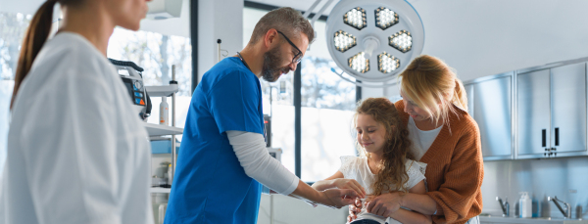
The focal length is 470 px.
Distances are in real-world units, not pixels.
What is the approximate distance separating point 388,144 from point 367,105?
0.19 metres

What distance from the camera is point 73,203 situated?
0.54m

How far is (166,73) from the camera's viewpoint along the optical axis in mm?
4938

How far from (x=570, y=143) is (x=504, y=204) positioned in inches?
39.3

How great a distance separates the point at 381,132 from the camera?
5.76 ft

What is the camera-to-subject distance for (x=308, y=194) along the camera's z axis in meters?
1.47

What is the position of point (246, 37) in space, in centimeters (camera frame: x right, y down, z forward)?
(-57, -89, 568)

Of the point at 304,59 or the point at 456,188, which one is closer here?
the point at 456,188

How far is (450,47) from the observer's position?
17.7 feet

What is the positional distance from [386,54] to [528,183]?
11.4ft

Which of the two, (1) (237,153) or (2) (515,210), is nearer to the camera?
(1) (237,153)

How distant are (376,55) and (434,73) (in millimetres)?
311

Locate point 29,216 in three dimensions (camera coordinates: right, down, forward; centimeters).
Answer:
(-34, 14, 62)

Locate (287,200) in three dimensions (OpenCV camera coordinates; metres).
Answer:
(-0.05, 0.76, 4.06)

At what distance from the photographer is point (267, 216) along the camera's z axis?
3975 mm

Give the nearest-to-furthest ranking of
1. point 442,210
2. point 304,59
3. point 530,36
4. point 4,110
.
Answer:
point 442,210
point 4,110
point 530,36
point 304,59

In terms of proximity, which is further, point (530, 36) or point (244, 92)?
point (530, 36)

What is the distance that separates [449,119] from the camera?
5.47 feet

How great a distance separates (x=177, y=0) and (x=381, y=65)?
1648mm

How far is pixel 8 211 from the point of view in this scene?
0.63m

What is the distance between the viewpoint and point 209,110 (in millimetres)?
1394

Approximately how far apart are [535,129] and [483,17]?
145cm

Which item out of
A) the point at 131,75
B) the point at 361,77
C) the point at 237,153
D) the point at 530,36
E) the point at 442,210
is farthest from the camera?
the point at 530,36
